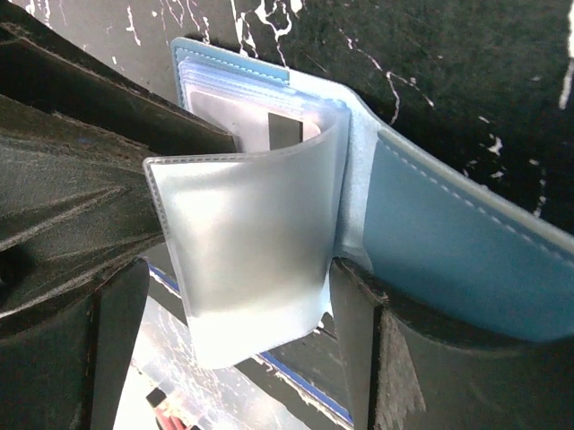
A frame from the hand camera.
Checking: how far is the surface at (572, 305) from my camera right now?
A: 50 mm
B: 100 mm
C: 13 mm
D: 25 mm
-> B: 100 mm
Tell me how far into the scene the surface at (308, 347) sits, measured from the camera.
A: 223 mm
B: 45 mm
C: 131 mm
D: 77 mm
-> A: 223 mm
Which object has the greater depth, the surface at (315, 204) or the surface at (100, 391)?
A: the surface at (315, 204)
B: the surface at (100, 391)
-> A: the surface at (315, 204)
